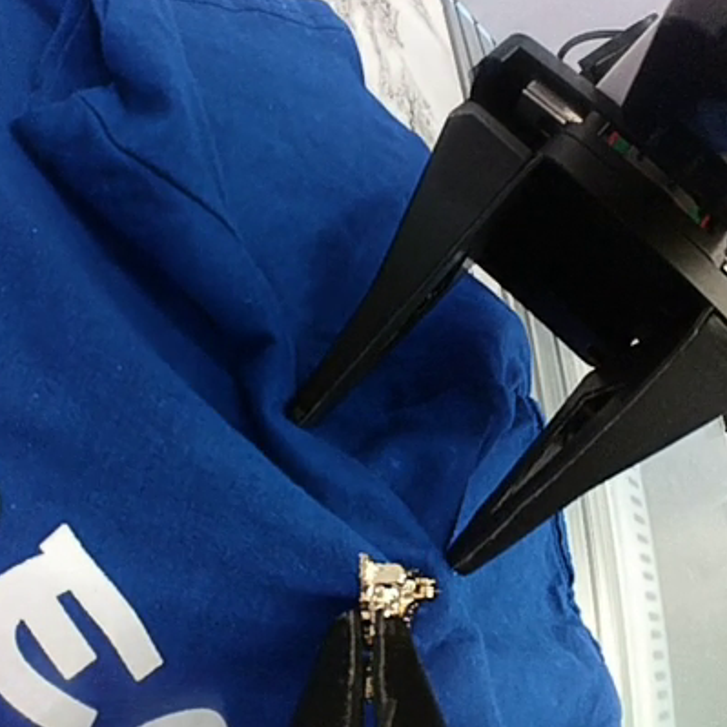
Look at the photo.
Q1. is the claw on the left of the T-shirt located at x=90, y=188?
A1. Nope

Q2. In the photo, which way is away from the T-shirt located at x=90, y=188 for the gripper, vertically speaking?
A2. down

